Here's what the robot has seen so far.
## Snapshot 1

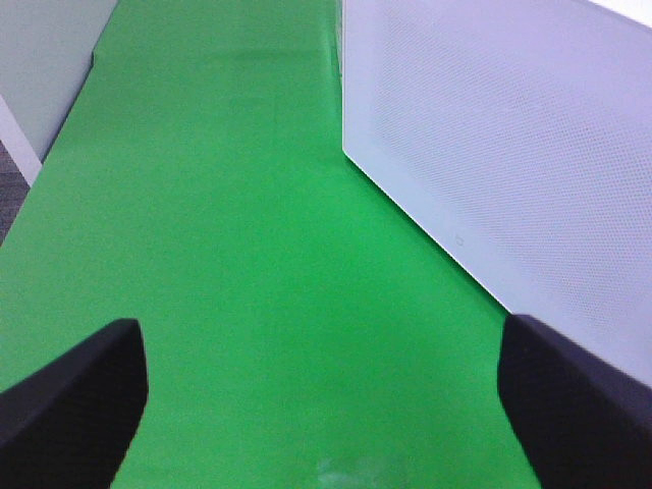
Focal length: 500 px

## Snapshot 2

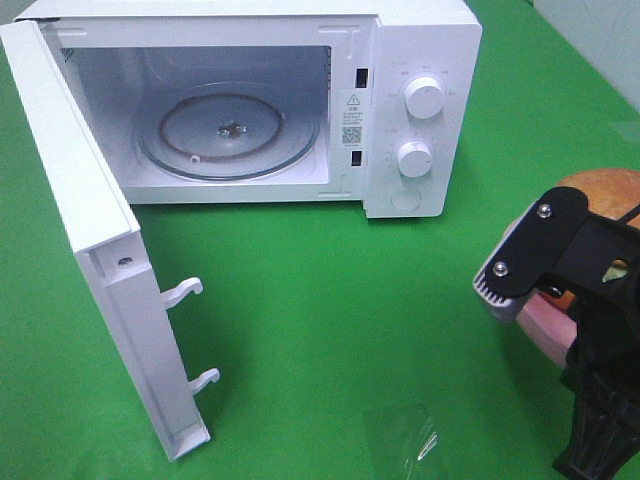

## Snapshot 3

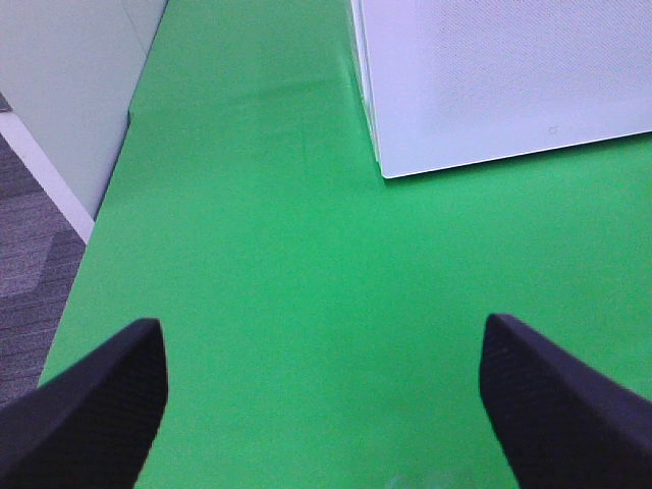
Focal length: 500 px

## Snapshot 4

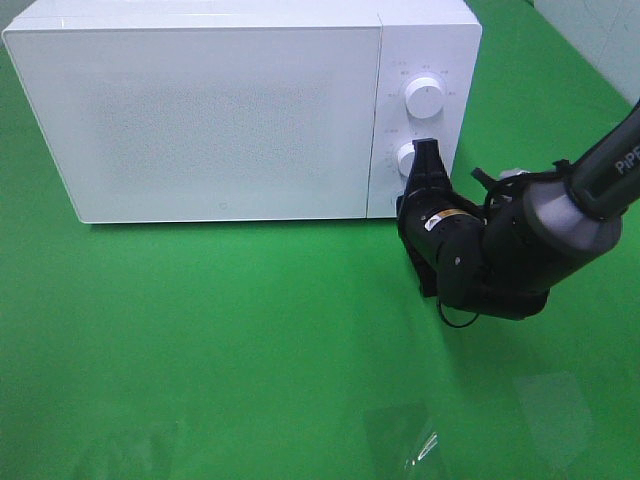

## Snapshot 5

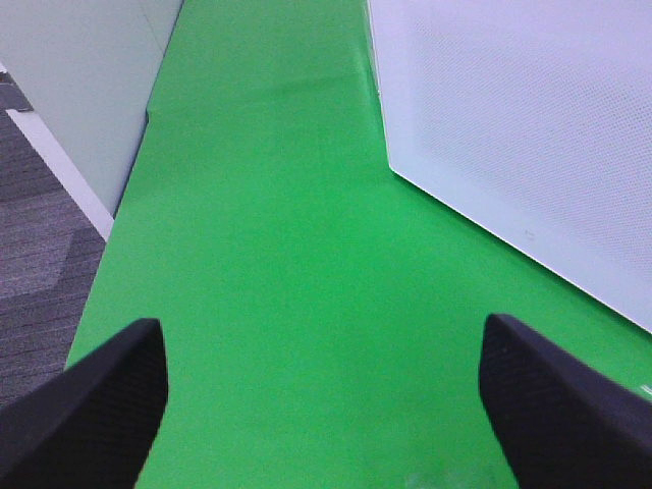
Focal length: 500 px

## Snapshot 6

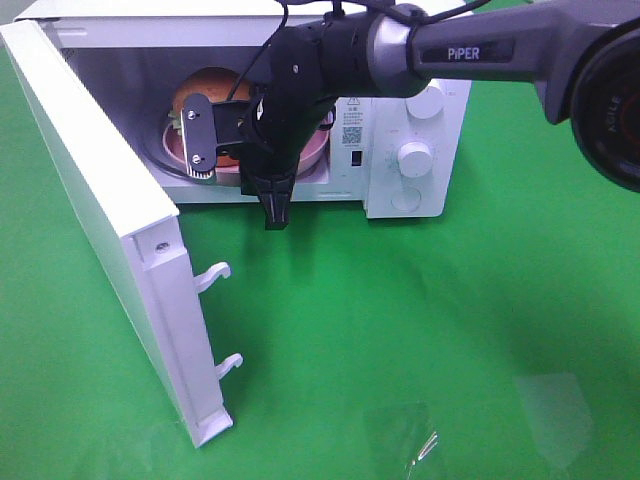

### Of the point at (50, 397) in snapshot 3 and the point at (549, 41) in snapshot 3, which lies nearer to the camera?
point at (50, 397) in snapshot 3

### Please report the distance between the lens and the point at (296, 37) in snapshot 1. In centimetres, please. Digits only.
75

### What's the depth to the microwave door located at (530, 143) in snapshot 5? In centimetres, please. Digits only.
37

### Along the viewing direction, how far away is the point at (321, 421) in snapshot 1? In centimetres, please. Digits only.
38

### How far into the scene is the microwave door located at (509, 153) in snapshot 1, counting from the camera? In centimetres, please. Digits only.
35

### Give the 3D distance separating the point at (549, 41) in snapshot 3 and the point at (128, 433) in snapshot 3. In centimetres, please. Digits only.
48

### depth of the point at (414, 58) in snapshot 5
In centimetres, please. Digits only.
43

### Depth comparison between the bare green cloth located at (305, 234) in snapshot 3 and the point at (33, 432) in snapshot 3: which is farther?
bare green cloth located at (305, 234) in snapshot 3

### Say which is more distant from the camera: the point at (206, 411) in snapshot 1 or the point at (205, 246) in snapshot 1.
point at (205, 246) in snapshot 1

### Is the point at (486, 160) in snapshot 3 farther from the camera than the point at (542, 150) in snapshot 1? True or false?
true

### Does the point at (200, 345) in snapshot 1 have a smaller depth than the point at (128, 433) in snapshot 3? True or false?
false

